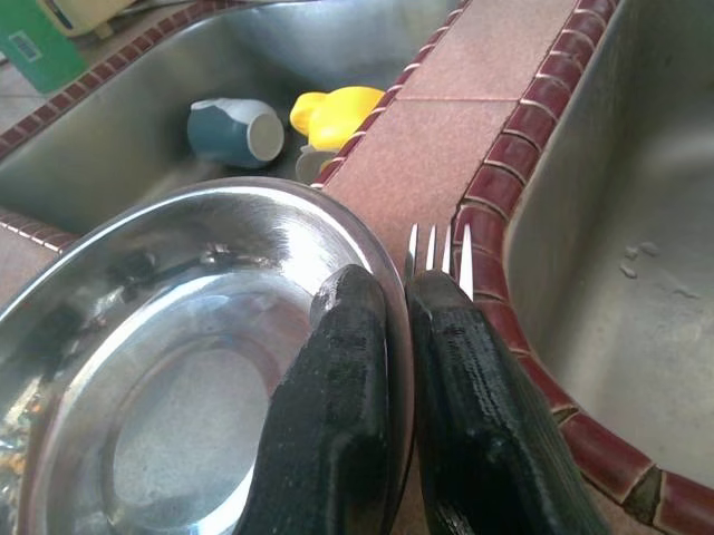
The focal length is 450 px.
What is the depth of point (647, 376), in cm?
25.2
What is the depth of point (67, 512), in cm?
13.6
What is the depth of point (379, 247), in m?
0.115
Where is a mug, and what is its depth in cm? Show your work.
Pixel: (239, 133)
Edges: (187, 131), (283, 135)
Size in pixels = √((283 − 187)² + (135 − 131)²) = 96 px
True size ≈ 11.4 cm
Distance from the camera = focal length × true size / size in pixels = 450 × 11.4 / 96 = 53.4 cm
